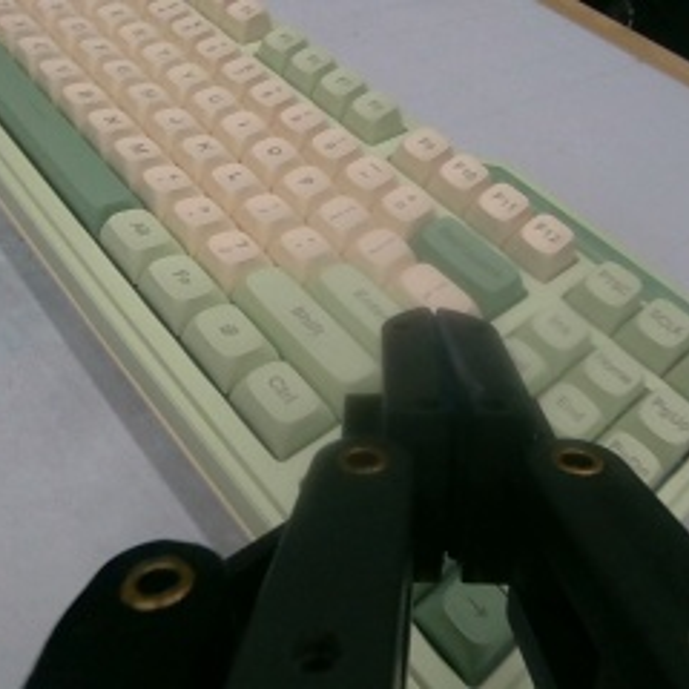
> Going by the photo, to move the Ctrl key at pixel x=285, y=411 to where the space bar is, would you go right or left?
left
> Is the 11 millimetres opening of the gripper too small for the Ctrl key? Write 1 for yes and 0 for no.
1
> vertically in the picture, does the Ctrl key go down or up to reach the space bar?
up
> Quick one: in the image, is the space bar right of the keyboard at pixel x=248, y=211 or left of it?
left
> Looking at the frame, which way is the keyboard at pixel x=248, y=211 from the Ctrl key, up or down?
up
